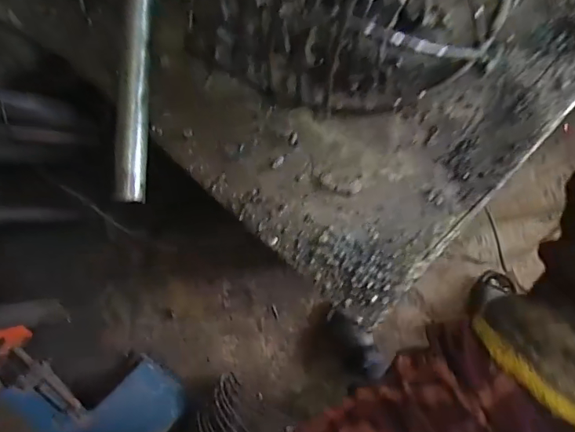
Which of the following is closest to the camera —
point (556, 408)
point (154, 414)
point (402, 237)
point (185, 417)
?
point (556, 408)

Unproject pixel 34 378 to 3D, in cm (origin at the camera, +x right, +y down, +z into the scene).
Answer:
(-51.5, 33.2, 95.4)

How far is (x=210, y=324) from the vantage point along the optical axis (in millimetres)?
1260

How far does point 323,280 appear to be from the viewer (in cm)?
33.1

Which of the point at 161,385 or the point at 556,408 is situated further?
the point at 161,385

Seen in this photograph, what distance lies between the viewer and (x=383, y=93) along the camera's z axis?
0.35 metres

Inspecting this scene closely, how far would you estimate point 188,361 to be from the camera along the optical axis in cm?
126.5

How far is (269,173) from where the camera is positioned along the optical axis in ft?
1.15

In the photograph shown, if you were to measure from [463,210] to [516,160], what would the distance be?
0.165ft

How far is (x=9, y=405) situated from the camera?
0.85 metres

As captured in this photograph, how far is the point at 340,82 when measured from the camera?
0.35 m

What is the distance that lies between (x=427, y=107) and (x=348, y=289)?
0.14 meters

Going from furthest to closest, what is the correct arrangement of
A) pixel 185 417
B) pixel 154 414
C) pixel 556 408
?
pixel 185 417
pixel 154 414
pixel 556 408

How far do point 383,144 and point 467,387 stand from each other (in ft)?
0.60

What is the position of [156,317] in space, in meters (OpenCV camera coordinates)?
(-0.351, 0.272, 1.258)

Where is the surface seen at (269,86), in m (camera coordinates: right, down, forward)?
(-0.014, -0.098, 0.358)

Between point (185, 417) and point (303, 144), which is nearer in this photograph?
point (303, 144)

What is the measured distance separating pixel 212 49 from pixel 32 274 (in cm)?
116.2

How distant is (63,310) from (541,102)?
1.34m

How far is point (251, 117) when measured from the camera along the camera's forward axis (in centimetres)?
35.7

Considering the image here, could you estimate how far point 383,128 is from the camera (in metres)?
0.34

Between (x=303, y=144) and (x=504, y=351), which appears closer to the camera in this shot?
(x=504, y=351)

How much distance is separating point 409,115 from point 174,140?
0.580 feet
